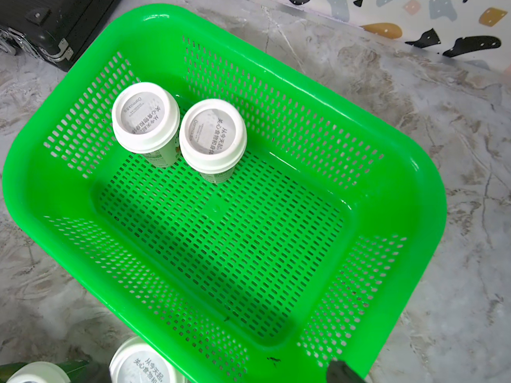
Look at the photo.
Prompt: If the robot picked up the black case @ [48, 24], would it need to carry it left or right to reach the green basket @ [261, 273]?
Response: right

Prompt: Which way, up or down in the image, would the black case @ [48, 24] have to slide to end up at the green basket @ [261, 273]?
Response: down

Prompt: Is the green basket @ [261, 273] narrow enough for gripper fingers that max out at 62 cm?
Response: yep

